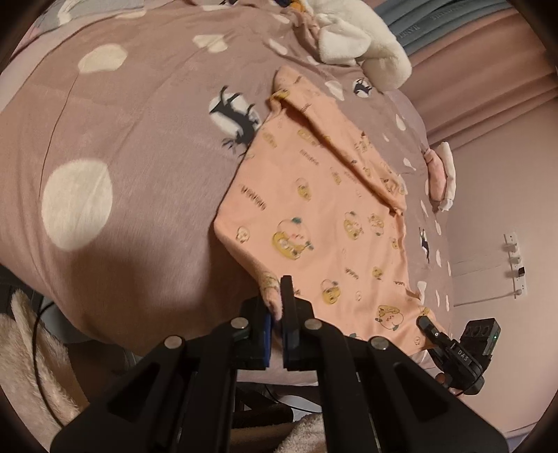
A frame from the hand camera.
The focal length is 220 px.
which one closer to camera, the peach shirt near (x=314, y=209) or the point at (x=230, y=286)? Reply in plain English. Should be the point at (x=230, y=286).
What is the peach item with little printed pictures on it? A long-sleeved garment
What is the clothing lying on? It is lying on a bed with a brownish cover that has pale spots.
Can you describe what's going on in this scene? A peach long-sleeved garment with small printed motifs is spread out on a bed with a spotted cover. Black gripper parts reach in from the bottom of the view, and another black device is at the garment's edge on the right. A pale wall with a white switch or socket panel is on the right, and curtains hang at the top right.
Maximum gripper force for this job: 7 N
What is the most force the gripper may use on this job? The gripper may use at most 7 N.
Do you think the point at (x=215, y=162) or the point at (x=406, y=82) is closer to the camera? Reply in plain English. Looks like the point at (x=215, y=162).
